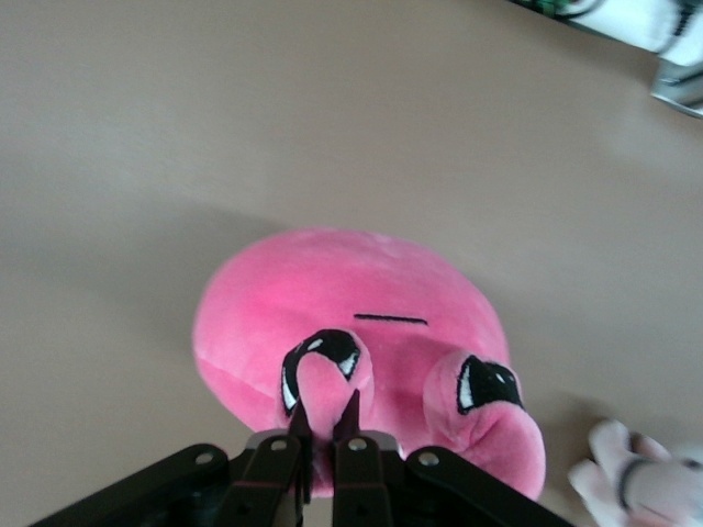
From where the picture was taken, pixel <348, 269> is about 22 cm away.
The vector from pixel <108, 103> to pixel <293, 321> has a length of 35 cm.
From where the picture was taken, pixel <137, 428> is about 44 cm away.
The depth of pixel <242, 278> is 23 cm.
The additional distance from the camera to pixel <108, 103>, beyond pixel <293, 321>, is 21 cm.
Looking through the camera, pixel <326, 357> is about 16 cm away.
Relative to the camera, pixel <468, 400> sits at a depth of 16 cm.
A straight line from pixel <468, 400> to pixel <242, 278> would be 13 cm long.
